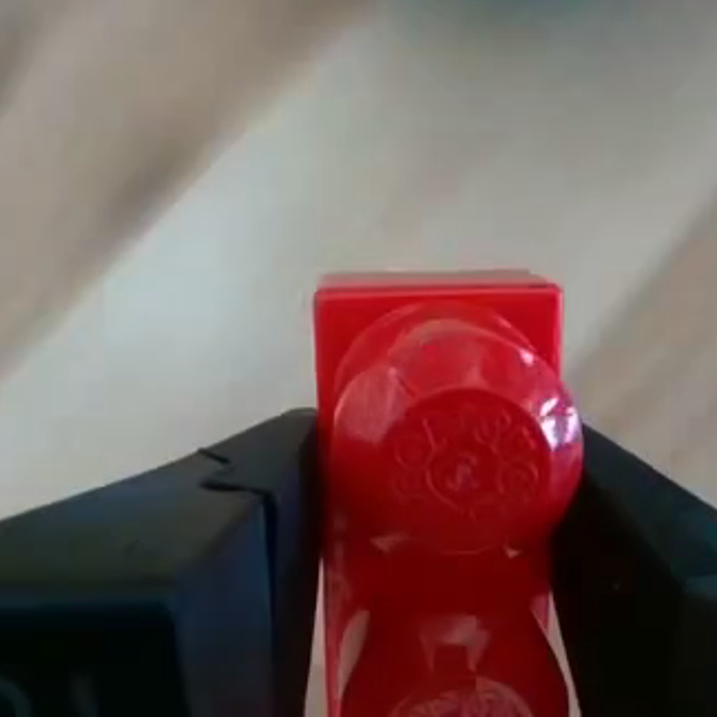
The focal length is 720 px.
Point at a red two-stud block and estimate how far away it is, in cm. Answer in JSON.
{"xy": [448, 417], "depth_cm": 7.3}
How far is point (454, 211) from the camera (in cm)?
14.9
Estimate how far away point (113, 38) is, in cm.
15.3
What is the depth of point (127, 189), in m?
0.149
